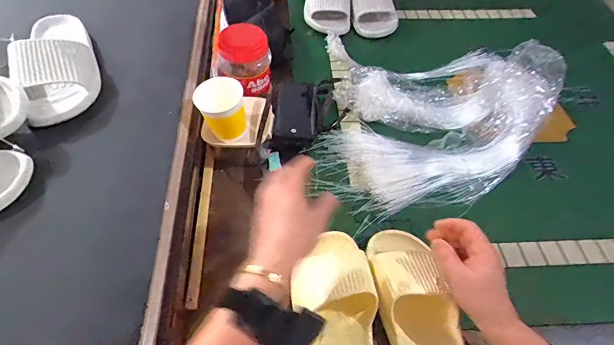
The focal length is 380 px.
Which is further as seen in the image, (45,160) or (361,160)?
(361,160)

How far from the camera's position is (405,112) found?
2.385ft

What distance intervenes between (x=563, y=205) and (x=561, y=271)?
202 mm

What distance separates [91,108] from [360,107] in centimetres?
45.1

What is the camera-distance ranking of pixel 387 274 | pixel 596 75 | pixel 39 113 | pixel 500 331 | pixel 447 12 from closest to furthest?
pixel 500 331, pixel 387 274, pixel 39 113, pixel 596 75, pixel 447 12

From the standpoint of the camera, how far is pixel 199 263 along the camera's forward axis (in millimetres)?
544

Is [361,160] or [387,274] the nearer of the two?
[387,274]

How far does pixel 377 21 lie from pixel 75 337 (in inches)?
33.00

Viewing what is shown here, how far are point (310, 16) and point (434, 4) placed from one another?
0.367m

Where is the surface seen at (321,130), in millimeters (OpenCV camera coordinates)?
(26, -77, 694)

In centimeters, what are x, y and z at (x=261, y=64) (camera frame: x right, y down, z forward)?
(-8.2, -19.6, 69.5)

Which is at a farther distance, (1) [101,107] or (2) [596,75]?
(2) [596,75]

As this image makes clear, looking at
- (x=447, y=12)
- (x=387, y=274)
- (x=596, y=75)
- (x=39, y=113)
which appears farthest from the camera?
(x=447, y=12)

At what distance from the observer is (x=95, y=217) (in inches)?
20.26

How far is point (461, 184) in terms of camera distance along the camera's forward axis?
0.651 m

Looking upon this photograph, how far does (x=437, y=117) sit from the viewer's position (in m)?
0.737

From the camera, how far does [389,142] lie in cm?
67.9

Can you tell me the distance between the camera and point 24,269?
47.2 centimetres

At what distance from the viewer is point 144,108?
1.900 ft

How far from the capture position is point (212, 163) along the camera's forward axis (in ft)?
2.153

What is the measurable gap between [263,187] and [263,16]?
0.511 metres

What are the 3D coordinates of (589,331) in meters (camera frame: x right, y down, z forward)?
(0.377, 0.213, 0.513)

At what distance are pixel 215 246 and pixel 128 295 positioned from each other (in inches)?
5.20
